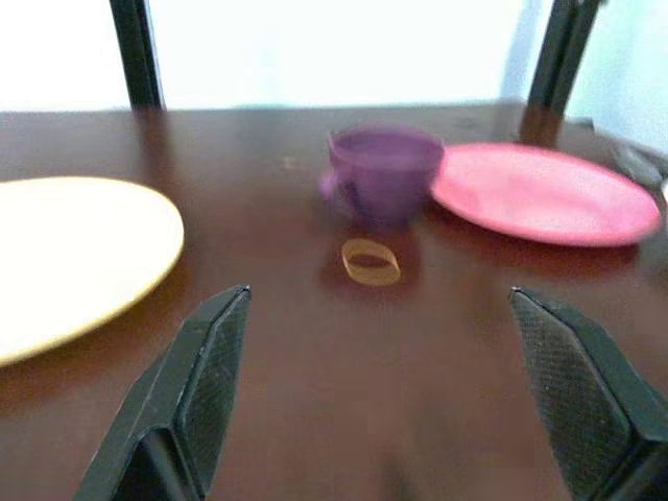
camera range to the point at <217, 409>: 0.081 m.
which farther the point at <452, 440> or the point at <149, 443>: The point at <452, 440>.
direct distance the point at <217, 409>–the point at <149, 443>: 0.019 m.
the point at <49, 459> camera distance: 0.183 m.
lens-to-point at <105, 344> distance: 0.237 m.
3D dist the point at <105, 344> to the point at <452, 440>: 0.192 m.
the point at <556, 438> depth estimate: 0.087 m.
